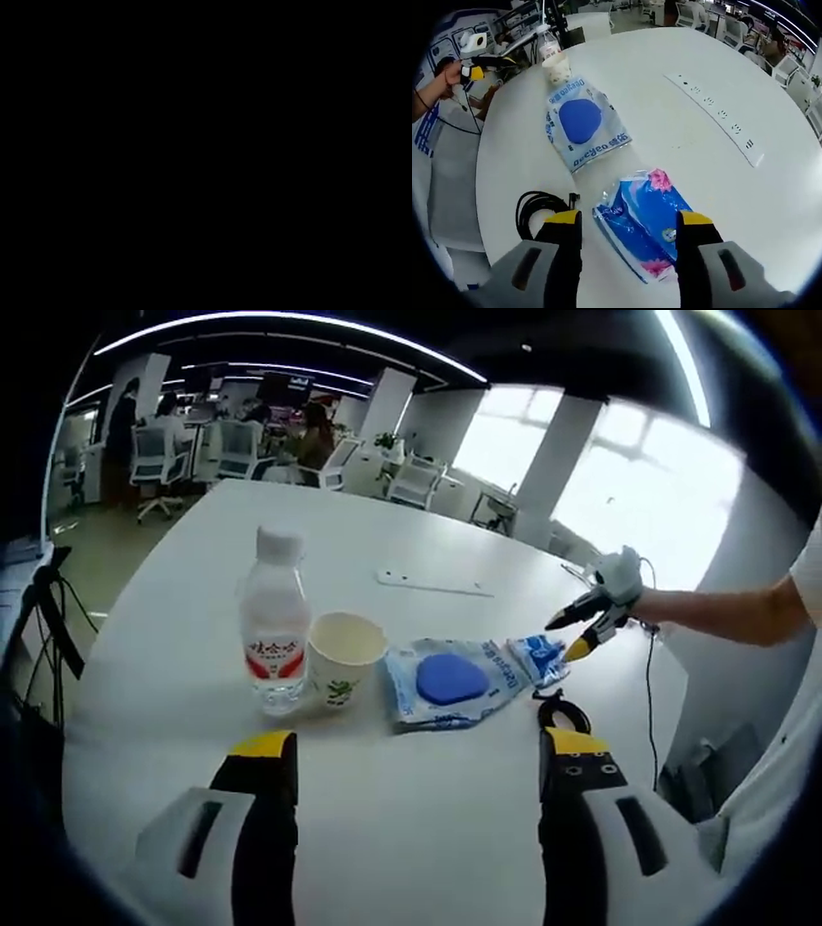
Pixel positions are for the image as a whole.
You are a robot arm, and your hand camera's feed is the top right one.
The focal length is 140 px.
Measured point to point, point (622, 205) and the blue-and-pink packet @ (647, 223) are 40 mm apart.
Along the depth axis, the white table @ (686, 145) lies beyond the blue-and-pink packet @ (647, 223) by 66 mm.
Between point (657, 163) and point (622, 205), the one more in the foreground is point (622, 205).
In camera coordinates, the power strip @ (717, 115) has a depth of 225 mm.
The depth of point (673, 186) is 181 mm.
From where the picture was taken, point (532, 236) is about 170 mm away.
